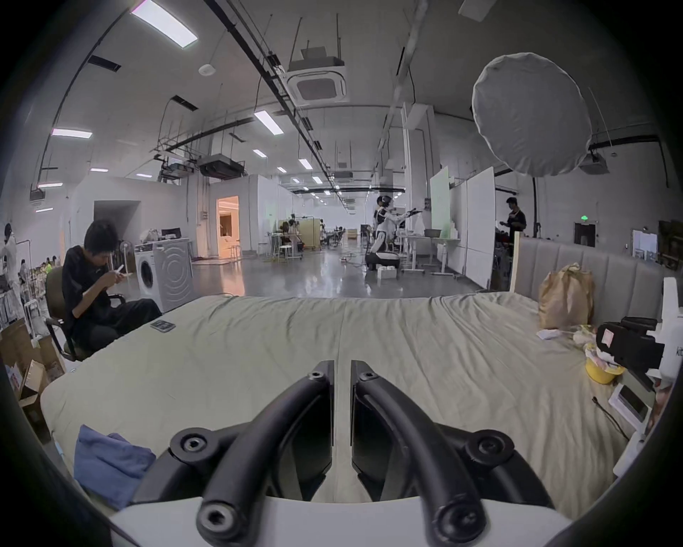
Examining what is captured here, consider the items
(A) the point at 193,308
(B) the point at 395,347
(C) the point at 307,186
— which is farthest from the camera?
(C) the point at 307,186

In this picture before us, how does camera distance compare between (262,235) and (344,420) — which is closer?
(344,420)

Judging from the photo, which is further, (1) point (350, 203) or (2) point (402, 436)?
(1) point (350, 203)

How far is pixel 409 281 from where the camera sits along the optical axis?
10.725ft

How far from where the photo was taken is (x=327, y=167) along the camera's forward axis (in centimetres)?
719.3

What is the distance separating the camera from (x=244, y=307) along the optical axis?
89.3cm

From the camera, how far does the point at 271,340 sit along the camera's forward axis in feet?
2.03

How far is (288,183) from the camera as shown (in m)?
7.28

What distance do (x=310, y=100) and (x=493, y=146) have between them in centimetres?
332.0

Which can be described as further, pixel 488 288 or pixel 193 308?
pixel 488 288

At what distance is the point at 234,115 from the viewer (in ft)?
12.48

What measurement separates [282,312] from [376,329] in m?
0.42

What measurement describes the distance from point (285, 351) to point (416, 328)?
1.497ft

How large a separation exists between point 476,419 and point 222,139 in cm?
817.2

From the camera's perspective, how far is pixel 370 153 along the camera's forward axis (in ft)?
22.49

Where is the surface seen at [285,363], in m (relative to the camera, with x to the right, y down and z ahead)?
(-0.153, 0.241, 0.501)

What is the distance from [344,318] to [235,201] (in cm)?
741.6

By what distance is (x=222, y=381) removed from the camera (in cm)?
40.1

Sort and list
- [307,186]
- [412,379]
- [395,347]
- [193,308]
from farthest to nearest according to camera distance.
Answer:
1. [307,186]
2. [193,308]
3. [395,347]
4. [412,379]

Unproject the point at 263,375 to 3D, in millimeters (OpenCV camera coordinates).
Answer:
(-198, 255, 447)

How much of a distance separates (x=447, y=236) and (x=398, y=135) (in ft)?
14.91

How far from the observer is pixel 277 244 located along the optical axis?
6.21 m

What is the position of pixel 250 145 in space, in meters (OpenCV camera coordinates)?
(-3.386, -4.810, 6.067)
